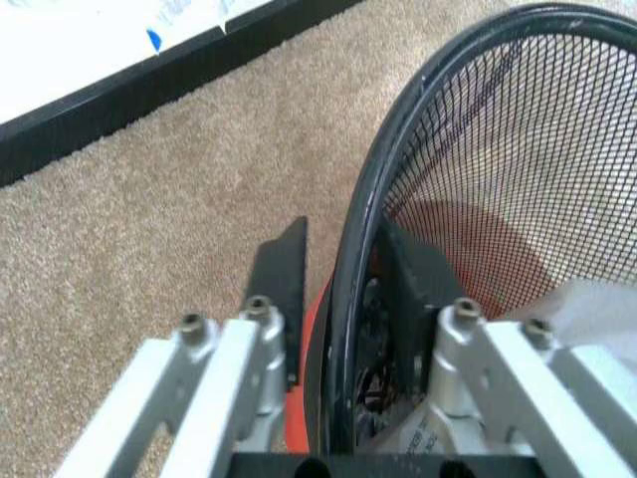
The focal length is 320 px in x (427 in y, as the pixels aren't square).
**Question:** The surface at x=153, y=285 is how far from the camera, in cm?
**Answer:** 31.5 cm.

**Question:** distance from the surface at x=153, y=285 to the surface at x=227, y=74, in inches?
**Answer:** 7.9 in.

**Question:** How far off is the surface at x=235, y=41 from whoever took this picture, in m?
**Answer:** 0.358 m.

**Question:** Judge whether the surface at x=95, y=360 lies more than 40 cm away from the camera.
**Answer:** No.

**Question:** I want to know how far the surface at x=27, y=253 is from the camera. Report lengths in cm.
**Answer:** 29.4 cm.

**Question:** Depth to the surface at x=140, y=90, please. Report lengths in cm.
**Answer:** 32.2 cm.

